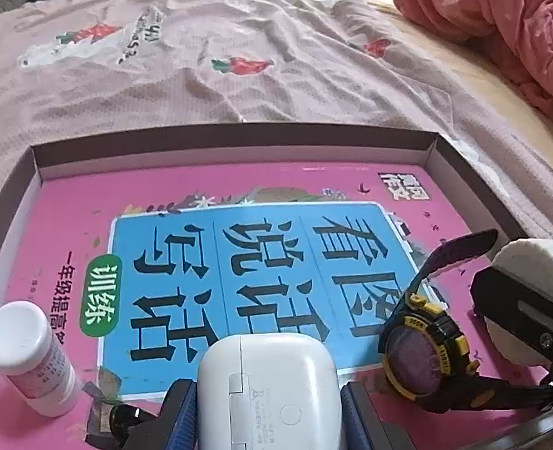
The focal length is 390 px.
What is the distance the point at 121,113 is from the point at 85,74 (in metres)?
0.12

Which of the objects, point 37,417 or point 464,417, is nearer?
point 37,417

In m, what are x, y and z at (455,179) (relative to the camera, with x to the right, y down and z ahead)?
(0.132, -0.037, 0.266)

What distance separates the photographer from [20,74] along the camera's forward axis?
0.39m

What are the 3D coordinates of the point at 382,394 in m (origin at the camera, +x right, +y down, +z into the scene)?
(0.046, 0.071, 0.150)

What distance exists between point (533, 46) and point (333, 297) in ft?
2.41

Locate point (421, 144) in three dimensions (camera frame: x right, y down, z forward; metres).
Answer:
(0.114, -0.067, 0.291)

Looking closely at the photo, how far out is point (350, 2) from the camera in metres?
0.66

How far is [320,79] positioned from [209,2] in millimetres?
370

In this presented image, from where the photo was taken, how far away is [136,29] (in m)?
0.51

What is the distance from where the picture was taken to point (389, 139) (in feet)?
0.93

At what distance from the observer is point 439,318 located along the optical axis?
0.13m

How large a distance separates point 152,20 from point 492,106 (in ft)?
1.80

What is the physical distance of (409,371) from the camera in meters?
0.14

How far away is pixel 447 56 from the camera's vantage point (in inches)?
27.36

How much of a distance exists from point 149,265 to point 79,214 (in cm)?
6.6

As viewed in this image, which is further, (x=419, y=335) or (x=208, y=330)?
(x=208, y=330)

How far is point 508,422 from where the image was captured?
14.2 centimetres

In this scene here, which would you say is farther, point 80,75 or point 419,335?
point 80,75

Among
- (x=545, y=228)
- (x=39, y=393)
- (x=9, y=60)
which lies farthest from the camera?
(x=9, y=60)

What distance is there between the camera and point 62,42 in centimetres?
47.5

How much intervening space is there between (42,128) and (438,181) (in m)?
0.34

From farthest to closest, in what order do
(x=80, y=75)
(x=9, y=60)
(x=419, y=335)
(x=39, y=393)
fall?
(x=9, y=60) > (x=80, y=75) > (x=419, y=335) > (x=39, y=393)
